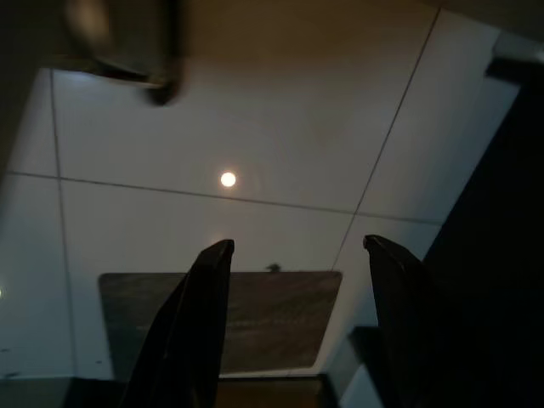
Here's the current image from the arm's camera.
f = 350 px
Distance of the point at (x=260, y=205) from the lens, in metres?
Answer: 0.70 metres
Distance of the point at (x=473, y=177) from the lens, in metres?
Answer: 0.76 metres
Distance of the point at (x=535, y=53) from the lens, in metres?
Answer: 0.55 metres
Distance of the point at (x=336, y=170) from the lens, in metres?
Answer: 0.69 metres
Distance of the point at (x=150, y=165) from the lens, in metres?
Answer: 0.61 metres
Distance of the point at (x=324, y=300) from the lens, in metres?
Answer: 0.87 metres
